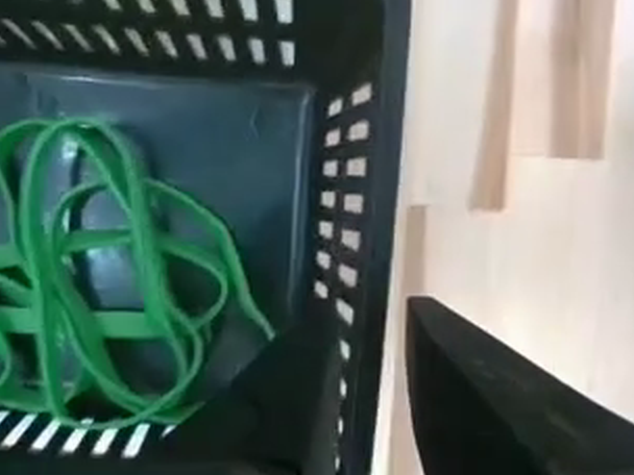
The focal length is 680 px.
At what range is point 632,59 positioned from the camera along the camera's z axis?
30.3cm

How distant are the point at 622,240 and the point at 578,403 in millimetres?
266

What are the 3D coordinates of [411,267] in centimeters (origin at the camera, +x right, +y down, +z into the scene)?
(4.3, 1.3, 31.0)

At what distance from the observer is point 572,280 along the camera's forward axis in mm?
312

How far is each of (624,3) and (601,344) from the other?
0.157 metres

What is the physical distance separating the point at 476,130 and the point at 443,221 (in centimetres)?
4.4

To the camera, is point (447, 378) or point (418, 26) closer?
point (447, 378)

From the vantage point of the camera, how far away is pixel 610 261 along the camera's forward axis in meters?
0.312

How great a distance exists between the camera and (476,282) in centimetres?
31.2

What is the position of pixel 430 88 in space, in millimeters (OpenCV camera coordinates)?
(52, -68, 303)

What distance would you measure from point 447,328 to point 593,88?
0.250m

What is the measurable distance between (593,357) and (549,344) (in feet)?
0.071

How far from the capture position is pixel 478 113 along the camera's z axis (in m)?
0.305

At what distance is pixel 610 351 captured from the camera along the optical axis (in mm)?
316

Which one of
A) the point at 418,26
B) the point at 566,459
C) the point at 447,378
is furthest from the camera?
the point at 418,26

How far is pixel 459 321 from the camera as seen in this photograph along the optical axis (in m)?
0.097

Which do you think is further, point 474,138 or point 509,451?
point 474,138

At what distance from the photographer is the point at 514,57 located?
30.3 cm

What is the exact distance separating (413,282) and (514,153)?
7.5cm

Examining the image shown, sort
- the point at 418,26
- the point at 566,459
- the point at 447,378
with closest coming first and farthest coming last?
the point at 566,459
the point at 447,378
the point at 418,26

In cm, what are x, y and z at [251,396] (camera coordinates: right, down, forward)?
(-0.7, 1.7, 7.2)

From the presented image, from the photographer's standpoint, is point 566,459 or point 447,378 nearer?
point 566,459

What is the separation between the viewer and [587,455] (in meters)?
0.060
